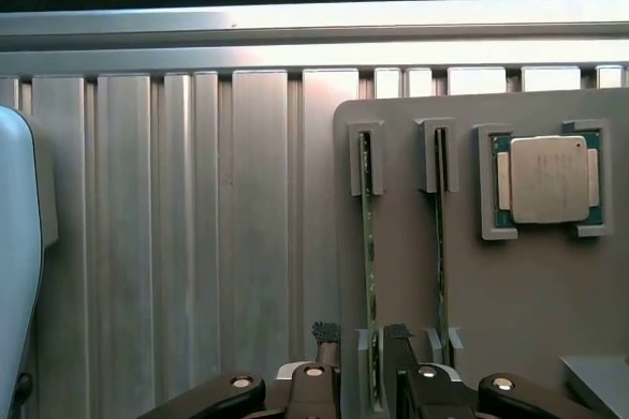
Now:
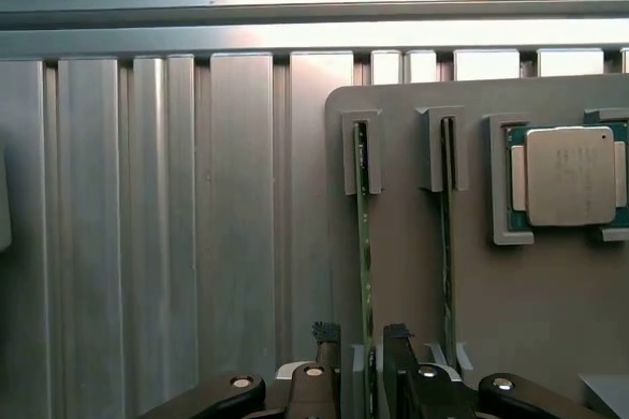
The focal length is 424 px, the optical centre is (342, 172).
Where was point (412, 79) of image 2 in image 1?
[411, 94]
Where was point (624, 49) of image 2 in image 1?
[598, 67]
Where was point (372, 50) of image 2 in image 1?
[376, 68]
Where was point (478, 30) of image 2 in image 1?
[468, 50]
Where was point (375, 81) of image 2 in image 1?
[377, 96]
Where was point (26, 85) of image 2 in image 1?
[69, 99]
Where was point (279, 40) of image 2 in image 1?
[293, 58]
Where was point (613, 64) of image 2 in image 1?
[589, 80]
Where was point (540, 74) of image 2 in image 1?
[524, 89]
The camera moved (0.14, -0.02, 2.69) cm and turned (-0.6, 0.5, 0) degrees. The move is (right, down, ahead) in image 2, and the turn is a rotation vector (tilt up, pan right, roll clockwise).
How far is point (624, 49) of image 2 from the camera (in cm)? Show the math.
Same point in image 1: (598, 67)
Lens distortion: small
Corrected for the turn = (598, 67) rotated by (0.6, -0.5, 0) degrees = (594, 63)
Parallax in x = 594 - 624 = -30 px
Pixels from centre = 594 - 342 = 252 px
Depth = (focal length * move right - pixels from centre * move ahead) / parallax = (424 * 0.14 - 252 * 2.69) / (-30) = (59.36 - 677.88) / (-30) = -618.52 / (-30) = 20.6 cm
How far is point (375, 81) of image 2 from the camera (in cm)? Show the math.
Same point in image 1: (377, 96)
Lens distortion: small
Corrected for the turn = (377, 96) rotated by (0.6, -0.5, 0) degrees = (373, 91)
Parallax in y = 91 - 81 = 10 px
Pixels from centre = 91 - 172 = -81 px
Depth = (focal length * move down - pixels from centre * move ahead) / parallax = (424 * (-0.02) - (-81) * 2.69) / 10 = (-8.48 - (-217.89)) / 10 = 209.41 / 10 = 20.9 cm
